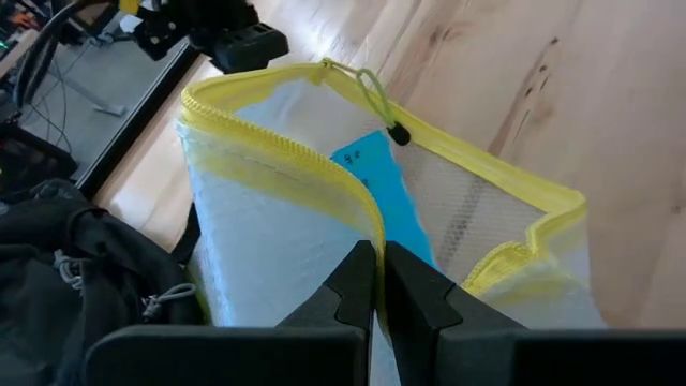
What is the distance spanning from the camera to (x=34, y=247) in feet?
1.207

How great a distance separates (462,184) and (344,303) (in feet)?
0.608

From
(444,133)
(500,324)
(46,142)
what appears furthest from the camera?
(46,142)

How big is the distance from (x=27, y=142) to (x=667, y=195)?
3457mm

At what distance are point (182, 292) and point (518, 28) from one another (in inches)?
13.02

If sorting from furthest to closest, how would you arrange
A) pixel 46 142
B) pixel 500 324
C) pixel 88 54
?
pixel 88 54
pixel 46 142
pixel 500 324

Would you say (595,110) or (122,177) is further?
(122,177)

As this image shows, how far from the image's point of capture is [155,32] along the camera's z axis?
287 millimetres

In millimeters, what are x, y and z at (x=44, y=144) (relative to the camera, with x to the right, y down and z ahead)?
(-2289, -392, 2611)

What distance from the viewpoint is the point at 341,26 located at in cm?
39.5

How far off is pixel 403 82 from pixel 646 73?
0.165 m

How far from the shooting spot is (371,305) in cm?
6.8

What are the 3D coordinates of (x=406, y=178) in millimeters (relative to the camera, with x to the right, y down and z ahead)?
(45, -13, 254)

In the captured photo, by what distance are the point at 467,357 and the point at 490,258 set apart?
0.163 meters

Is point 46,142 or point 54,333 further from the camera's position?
point 46,142

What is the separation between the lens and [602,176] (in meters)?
0.193

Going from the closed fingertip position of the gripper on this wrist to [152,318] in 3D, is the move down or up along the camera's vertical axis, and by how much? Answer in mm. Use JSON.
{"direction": "down", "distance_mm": 70}

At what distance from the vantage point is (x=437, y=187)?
239 millimetres

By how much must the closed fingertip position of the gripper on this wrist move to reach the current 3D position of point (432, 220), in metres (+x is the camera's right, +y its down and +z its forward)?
(0.047, -0.003, 0.120)

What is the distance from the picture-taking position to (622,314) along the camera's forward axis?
0.161 metres

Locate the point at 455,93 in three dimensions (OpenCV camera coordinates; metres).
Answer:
(0.086, -0.080, 0.271)

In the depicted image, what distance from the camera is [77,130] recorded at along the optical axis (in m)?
2.947

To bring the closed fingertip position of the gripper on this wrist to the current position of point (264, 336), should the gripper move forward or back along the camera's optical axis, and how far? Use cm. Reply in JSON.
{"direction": "back", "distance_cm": 7.5}

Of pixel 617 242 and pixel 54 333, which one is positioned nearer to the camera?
pixel 617 242

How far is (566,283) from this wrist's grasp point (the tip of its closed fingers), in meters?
0.120

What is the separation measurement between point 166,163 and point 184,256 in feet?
0.583

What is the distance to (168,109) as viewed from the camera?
1.660 ft
